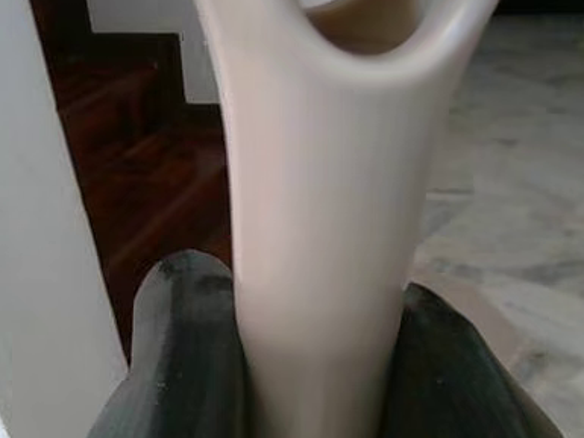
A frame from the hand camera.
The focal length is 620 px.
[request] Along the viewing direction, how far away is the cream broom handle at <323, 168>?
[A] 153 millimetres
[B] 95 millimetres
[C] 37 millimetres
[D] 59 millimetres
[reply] D
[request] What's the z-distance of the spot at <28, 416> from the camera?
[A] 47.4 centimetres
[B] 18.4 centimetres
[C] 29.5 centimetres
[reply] A
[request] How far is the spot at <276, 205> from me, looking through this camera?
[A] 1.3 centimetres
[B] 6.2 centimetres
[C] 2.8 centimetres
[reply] B
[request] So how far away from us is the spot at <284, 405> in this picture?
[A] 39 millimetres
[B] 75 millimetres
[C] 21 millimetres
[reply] B
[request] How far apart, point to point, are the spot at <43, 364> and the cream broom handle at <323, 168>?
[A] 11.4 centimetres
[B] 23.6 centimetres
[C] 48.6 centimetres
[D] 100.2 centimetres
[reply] C
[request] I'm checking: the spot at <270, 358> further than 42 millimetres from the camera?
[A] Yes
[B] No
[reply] A
